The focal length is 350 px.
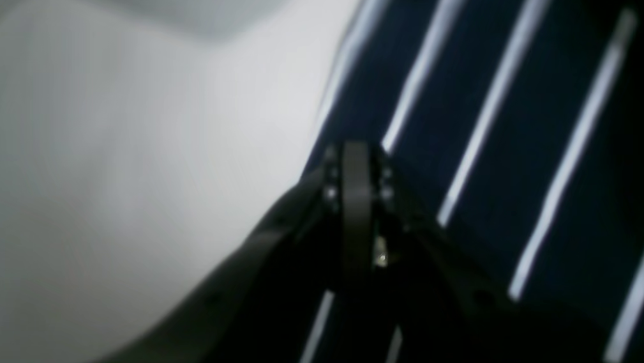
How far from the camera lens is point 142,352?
0.177 ft

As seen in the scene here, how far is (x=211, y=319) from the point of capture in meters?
0.059

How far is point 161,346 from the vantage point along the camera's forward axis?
5.5 centimetres

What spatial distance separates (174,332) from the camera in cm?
5.7

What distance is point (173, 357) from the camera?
0.052 metres

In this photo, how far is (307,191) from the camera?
97mm

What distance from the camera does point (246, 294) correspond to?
64mm

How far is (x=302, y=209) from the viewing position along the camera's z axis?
8.9cm
